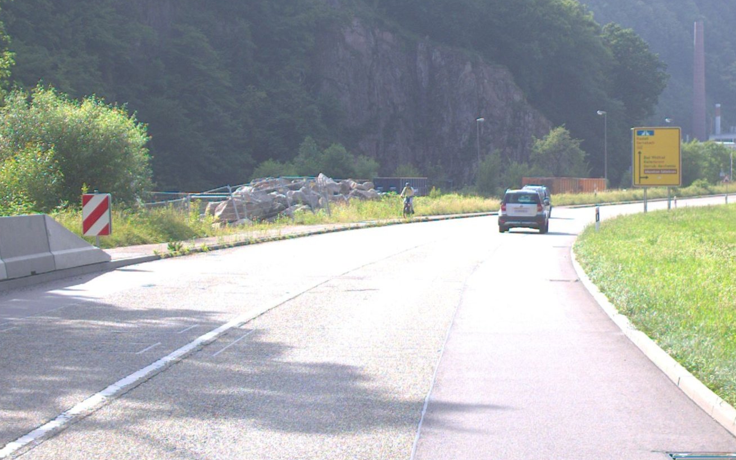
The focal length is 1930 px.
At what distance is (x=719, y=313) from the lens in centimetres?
2019

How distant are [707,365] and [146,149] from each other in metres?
39.3

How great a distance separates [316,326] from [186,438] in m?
9.34

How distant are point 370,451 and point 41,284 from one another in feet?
57.5

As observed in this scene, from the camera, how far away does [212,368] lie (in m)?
16.4

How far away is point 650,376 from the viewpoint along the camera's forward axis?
1591 cm

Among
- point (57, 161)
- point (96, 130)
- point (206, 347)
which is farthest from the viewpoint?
point (96, 130)

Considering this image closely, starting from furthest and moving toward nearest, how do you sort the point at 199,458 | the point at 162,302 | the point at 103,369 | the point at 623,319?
the point at 162,302 > the point at 623,319 > the point at 103,369 > the point at 199,458

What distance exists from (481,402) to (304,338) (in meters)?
5.68

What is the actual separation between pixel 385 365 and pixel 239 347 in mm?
2107

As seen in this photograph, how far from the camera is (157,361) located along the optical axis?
16864 millimetres

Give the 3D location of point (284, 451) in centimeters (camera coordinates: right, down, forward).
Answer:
(-49, 129, 1134)

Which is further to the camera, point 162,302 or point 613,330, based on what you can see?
point 162,302

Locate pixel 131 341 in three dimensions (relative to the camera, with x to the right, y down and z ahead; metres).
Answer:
(-2.29, 1.07, 18.77)

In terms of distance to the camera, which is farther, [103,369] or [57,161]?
[57,161]

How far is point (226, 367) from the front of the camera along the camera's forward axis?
16446mm

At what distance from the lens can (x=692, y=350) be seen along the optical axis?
1703 cm

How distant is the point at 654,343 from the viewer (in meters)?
18.8

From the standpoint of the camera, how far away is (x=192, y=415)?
43.1 ft

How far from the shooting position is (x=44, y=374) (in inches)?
614

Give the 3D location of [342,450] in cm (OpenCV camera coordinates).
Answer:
(-15, 129, 1138)

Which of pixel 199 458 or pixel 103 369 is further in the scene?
pixel 103 369

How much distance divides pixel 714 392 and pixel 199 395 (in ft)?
12.4
